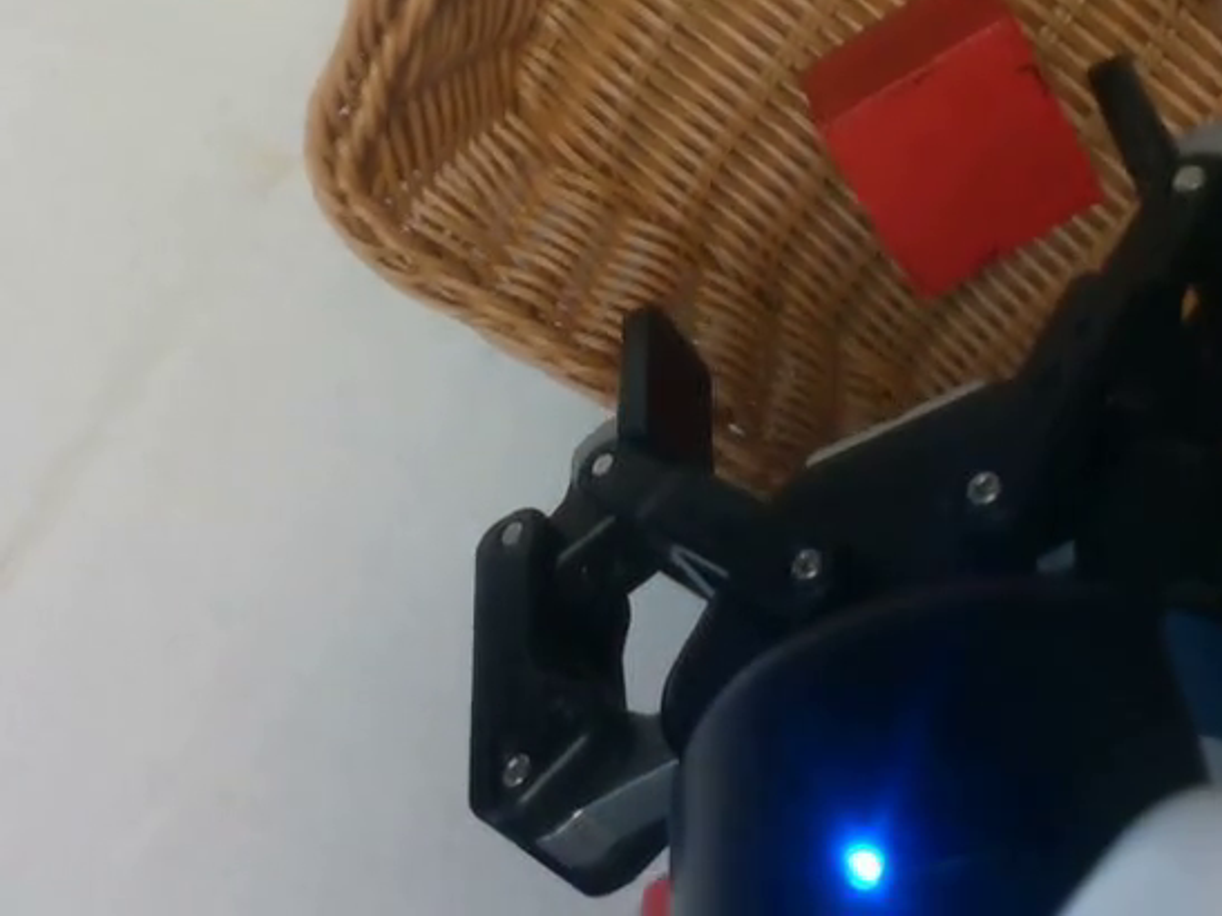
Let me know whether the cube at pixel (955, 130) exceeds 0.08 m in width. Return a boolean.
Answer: false
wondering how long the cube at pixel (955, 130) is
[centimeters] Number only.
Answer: 6.7
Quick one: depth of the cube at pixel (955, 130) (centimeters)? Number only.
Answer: 30.4
